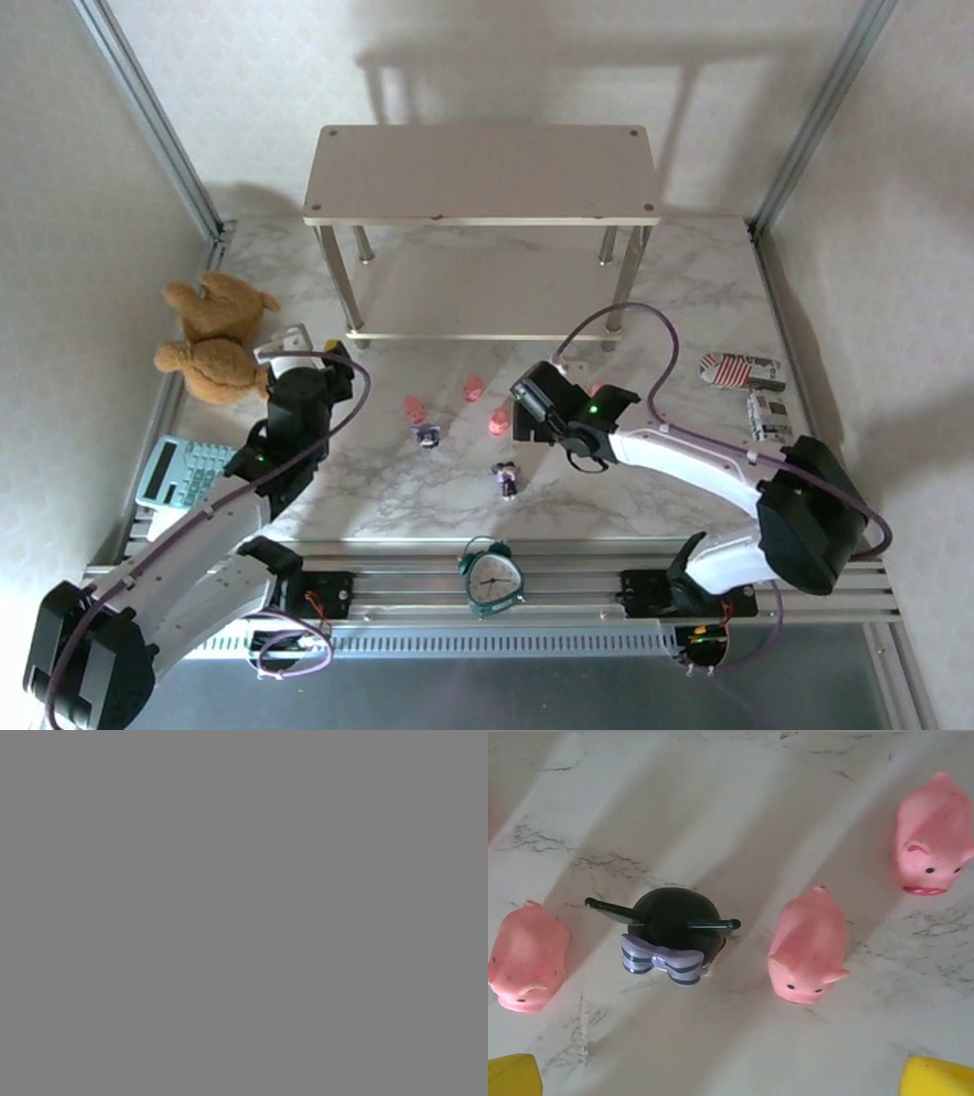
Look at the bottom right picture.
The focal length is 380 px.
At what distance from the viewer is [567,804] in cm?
18.8

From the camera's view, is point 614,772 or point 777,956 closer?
point 777,956

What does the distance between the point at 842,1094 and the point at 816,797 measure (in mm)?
139

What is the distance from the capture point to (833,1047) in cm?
17.0

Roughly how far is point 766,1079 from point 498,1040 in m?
0.129

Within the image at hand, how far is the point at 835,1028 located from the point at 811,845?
0.086 metres

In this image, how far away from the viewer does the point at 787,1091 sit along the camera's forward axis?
0.168m

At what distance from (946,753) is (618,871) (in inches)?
6.64

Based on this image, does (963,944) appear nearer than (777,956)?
No

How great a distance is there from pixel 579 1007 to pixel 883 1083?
0.144m

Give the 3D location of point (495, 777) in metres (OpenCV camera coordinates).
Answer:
(-0.121, -0.070, 0.191)

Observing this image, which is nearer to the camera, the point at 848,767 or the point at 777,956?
the point at 777,956

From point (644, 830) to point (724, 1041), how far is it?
108mm

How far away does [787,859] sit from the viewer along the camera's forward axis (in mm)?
182

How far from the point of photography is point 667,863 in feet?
0.600

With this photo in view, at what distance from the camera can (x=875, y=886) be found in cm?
17.9

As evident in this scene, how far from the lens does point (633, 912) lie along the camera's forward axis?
0.131 metres

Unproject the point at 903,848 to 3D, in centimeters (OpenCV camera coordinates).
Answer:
(7.3, -2.8, 16.2)

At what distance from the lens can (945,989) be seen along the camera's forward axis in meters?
0.172

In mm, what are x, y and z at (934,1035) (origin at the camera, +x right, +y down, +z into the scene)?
(92, 55, 170)

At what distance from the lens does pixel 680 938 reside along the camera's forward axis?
131mm
